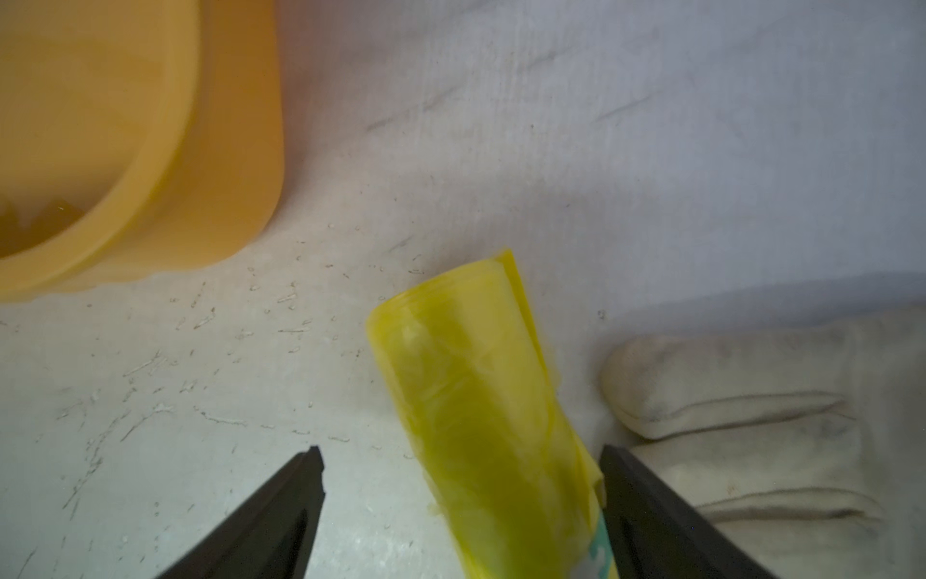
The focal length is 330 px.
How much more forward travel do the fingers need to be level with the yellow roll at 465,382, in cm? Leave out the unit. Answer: 0.9
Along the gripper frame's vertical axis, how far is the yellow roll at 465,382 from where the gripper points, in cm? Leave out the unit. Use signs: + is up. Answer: 2.2
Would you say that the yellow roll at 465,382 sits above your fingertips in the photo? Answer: yes
